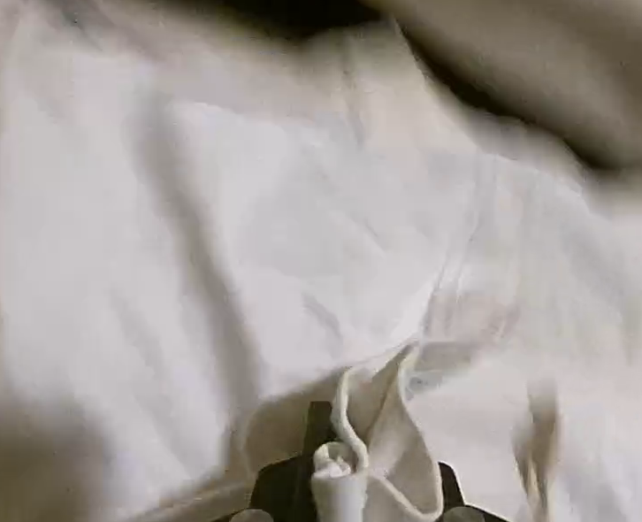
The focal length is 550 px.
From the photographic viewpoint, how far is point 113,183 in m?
0.163

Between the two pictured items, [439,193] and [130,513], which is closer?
[130,513]

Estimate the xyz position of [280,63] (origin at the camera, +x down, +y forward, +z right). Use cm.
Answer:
(-7.6, 20.0, -1.6)

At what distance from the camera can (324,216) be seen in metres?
0.178

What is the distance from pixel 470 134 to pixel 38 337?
0.170 m

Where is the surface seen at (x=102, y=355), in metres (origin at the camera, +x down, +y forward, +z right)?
(0.026, 0.144, -0.062)

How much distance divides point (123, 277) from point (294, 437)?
0.222 feet

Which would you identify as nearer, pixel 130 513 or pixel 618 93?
pixel 130 513

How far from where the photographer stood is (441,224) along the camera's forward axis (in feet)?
0.622

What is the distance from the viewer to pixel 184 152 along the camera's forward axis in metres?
0.169

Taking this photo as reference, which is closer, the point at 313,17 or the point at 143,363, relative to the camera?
the point at 143,363

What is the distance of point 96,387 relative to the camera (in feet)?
0.461

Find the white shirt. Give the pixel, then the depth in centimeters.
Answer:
(256, 222), 16.8 centimeters

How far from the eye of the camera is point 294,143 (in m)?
0.184

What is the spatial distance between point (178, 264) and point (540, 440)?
132 millimetres

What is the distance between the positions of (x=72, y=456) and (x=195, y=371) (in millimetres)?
43

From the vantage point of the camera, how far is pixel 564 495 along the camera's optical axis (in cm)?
15.9

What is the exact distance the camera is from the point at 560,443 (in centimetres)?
16.7
